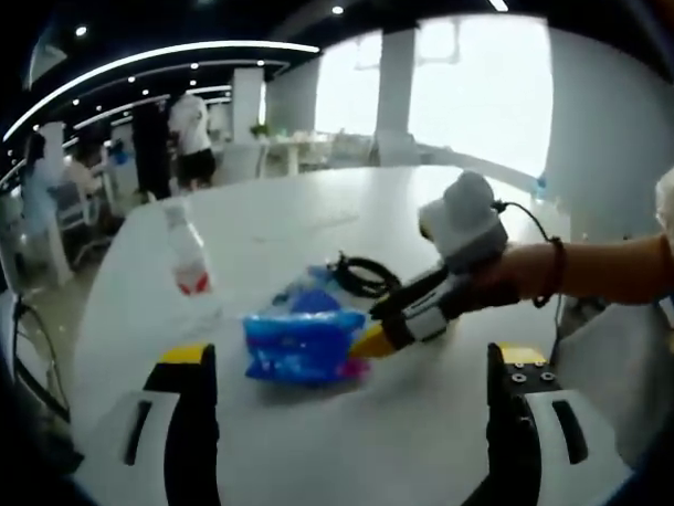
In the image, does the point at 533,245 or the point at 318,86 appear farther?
the point at 318,86

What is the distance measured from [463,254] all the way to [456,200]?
1.80 inches

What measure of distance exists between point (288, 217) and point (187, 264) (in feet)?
1.350

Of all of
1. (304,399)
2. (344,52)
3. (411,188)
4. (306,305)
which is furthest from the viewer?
(344,52)

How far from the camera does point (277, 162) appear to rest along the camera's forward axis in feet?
13.455

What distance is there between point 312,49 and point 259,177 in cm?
379.4

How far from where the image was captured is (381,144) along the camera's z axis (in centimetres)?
146.3

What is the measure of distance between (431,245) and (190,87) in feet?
21.791

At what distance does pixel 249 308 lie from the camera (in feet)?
1.072

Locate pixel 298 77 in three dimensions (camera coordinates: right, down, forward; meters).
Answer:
(-0.922, -3.930, 4.166)

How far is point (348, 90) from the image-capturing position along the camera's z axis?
3.240 meters

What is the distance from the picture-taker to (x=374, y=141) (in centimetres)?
147.4

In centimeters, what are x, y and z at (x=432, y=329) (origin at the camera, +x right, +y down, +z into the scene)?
(8.3, 6.8, 18.6)

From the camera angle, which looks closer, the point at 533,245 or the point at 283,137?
the point at 533,245

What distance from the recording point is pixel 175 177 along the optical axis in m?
1.988

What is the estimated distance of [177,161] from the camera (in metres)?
1.997

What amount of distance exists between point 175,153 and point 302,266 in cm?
255.6

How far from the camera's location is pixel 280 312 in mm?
317

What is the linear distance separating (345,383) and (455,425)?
0.134 m

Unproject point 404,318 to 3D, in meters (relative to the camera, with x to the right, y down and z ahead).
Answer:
(0.060, 0.059, 0.197)

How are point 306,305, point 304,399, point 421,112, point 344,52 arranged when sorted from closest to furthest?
point 304,399 → point 306,305 → point 421,112 → point 344,52

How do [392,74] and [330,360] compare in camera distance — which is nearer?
[330,360]

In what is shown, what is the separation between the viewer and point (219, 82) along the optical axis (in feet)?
14.036
